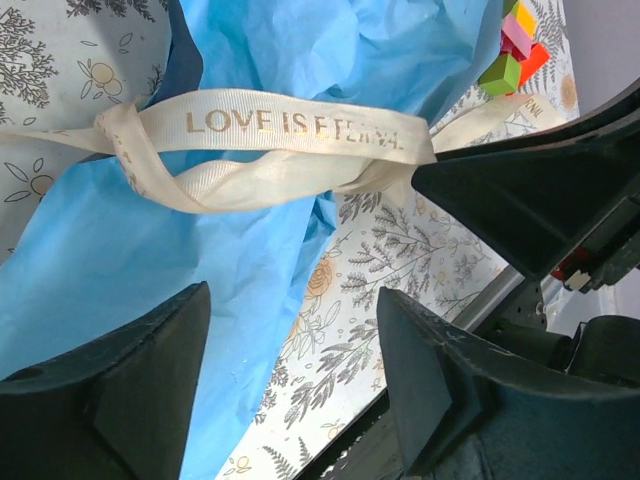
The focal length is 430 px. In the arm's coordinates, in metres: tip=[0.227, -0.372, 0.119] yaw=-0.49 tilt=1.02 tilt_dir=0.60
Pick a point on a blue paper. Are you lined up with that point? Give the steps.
Blue paper: pixel (111, 252)
Going straight down, the gripper lands at: (236, 287)
Gap right in the picture ≈ -0.048 m
Gap up in the picture ≈ 0.015 m
Picture right, in the arm's axes = (cos(yaw), sin(yaw)) = (cos(-0.49), sin(-0.49)) = (0.882, -0.471)
Picture up, in the arm's axes = (-sin(yaw), cos(yaw)) = (0.471, 0.882)
Move = gap right × picture right + gap up × picture up = -0.048 × (0.882, -0.471) + 0.015 × (0.471, 0.882) = (-0.035, 0.036) m
Target = tip + move = (0.227, -0.372) + (-0.035, 0.036) = (0.192, -0.336) m
Distance to move = √((-0.035)² + 0.036²) = 0.050 m
Lined up (within 0.02 m)? 0.050 ≥ 0.02, so no
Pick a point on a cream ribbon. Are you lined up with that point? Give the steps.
Cream ribbon: pixel (346, 149)
Going straight down, the gripper lands at: (236, 287)
Gap right in the picture ≈ 0.046 m
Gap up in the picture ≈ 0.061 m
Picture right, in the arm's axes = (cos(yaw), sin(yaw)) = (cos(-0.49), sin(-0.49)) = (0.882, -0.471)
Picture up, in the arm's axes = (-sin(yaw), cos(yaw)) = (0.471, 0.882)
Move = gap right × picture right + gap up × picture up = 0.046 × (0.882, -0.471) + 0.061 × (0.471, 0.882) = (0.069, 0.032) m
Target = tip + move = (0.227, -0.372) + (0.069, 0.032) = (0.296, -0.340) m
Distance to move = √(0.069² + 0.032²) = 0.076 m
Lined up (within 0.02 m)? 0.076 ≥ 0.02, so no
